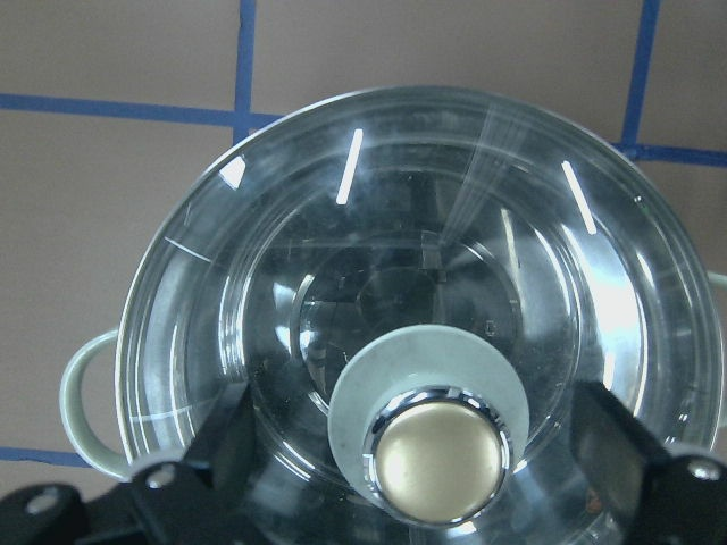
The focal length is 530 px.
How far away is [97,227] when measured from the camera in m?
0.333

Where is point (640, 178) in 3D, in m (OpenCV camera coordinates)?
(0.100, -0.034, 0.198)

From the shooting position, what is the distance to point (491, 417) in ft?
0.479

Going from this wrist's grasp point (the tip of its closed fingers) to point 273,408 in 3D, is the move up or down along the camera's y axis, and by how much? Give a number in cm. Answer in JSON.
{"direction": "down", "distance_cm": 3.6}

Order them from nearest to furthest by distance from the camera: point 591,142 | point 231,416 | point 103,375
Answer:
1. point 231,416
2. point 591,142
3. point 103,375

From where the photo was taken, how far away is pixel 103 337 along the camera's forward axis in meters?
0.218

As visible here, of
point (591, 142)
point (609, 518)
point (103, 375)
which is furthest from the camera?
point (103, 375)

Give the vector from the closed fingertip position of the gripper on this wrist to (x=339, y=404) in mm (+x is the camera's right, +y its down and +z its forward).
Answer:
(-22, 5, 14)

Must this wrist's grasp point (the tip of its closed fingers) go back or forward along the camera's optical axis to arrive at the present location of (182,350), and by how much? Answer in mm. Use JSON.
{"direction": "forward", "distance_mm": 61}

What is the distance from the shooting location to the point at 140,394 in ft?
0.687

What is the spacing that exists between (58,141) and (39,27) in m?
0.067

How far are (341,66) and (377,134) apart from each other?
13.4 cm

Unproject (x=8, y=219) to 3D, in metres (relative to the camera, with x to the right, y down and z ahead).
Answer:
(-0.229, -0.032, 0.333)

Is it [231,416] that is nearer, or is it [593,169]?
[231,416]

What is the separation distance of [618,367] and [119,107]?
312 mm

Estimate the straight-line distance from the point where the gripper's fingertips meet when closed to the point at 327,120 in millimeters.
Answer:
106

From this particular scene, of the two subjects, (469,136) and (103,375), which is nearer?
(469,136)

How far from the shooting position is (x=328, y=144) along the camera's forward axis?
207 mm

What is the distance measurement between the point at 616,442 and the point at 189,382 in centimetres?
16.9

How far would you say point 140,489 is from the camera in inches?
3.75

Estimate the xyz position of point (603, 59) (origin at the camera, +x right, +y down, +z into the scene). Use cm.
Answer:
(13.8, -12.7, 31.8)

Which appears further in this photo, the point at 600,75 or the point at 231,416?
the point at 600,75

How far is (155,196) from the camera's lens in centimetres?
33.0

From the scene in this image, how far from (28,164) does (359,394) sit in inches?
11.16

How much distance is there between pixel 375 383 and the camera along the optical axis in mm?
166

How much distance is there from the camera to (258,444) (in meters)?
0.277

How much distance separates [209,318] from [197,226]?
47 mm
